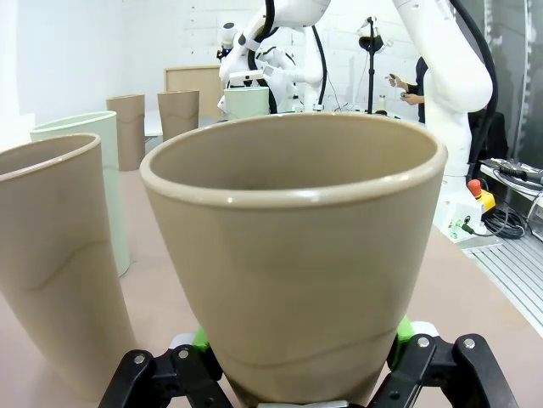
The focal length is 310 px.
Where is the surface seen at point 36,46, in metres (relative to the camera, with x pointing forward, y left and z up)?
(1.260, 1.399, 0.975)

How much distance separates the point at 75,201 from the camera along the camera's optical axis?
0.116 meters

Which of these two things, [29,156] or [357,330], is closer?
[357,330]

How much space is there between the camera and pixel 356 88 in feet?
9.145

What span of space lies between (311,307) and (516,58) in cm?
347.8

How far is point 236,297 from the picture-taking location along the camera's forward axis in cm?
6.2

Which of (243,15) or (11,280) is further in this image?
(243,15)

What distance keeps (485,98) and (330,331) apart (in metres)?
0.601

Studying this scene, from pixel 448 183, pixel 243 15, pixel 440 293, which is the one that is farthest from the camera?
pixel 243 15

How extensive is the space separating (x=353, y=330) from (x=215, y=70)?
205.7 centimetres

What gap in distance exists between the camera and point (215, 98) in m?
1.933

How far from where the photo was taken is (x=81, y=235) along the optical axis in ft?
0.402

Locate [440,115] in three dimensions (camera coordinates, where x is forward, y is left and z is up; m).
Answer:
(0.556, -0.355, 0.198)

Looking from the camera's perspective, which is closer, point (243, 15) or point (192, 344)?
point (192, 344)

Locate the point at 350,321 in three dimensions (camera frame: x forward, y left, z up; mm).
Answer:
(65, -18, -25)

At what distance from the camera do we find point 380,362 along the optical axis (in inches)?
3.48

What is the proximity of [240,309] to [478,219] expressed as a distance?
0.763m

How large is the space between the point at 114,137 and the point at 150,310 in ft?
0.520

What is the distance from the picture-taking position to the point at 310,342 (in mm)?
67

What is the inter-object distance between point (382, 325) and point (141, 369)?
0.239 feet

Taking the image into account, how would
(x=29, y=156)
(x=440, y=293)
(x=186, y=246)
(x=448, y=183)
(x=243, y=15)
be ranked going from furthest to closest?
(x=243, y=15) → (x=448, y=183) → (x=440, y=293) → (x=29, y=156) → (x=186, y=246)

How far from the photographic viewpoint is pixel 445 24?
436 mm

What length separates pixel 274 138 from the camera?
11.3 cm
